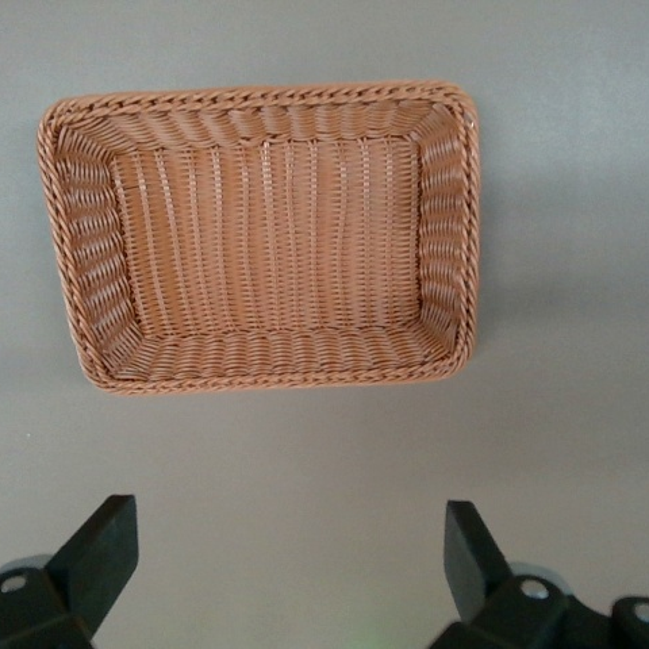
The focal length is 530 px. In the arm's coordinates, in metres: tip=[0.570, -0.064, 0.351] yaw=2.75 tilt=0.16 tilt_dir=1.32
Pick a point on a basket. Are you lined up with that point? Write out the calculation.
Basket: pixel (256, 237)
Spot straight below the gripper: (305, 306)
Error right in the picture ≈ -0.043 m
Error up in the picture ≈ 0.067 m
Picture right, in the arm's axes = (cos(yaw), sin(yaw)) = (cos(2.75), sin(2.75)) = (-0.924, 0.382)
Picture up, in the arm's axes = (-sin(yaw), cos(yaw)) = (-0.382, -0.924)
Move = error right · picture right + error up · picture up = -0.043 · (-0.924, 0.382) + 0.067 · (-0.382, -0.924) = (0.014, -0.078) m
Goal = tip + move = (0.570, -0.064) + (0.014, -0.078) = (0.584, -0.142) m
Distance to move = √(0.014² + (-0.078)²) = 0.079 m
Lined up (within 0.02 m)? 0.079 ≥ 0.02, so no
